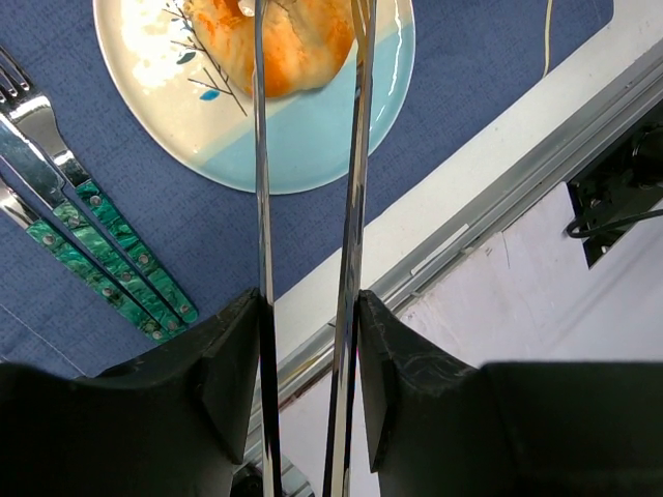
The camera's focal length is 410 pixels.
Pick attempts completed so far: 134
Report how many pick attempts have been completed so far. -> So far, 134 pick attempts have been completed.
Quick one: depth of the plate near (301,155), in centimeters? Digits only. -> 29.3
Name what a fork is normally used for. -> Picking up and eating food.
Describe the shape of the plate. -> The plate is round.
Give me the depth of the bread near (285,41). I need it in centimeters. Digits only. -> 23.6
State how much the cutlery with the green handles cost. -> Can't tell from the photo.
